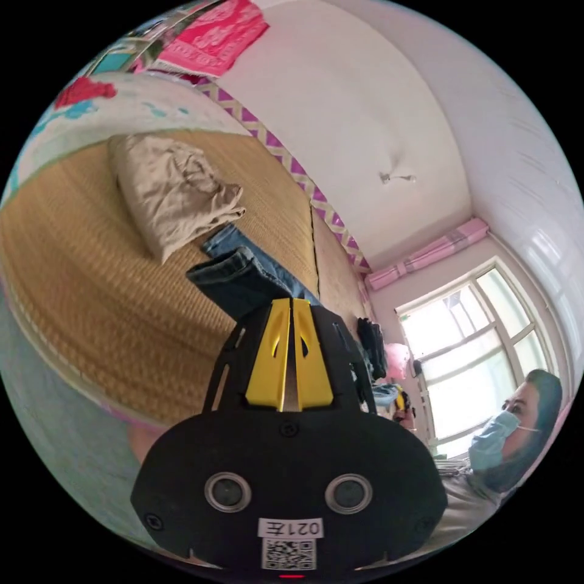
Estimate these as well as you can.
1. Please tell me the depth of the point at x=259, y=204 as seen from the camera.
74.0cm
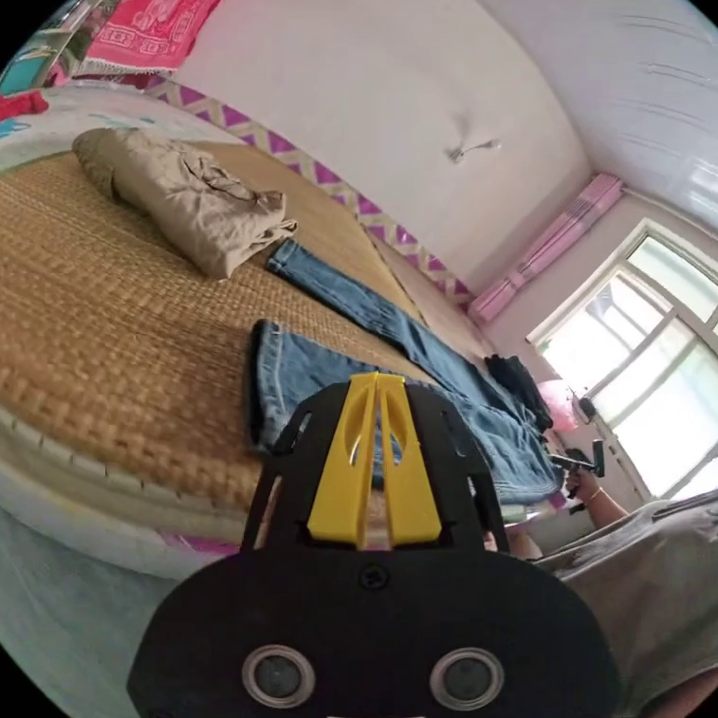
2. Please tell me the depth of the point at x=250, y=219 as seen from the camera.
35.6cm
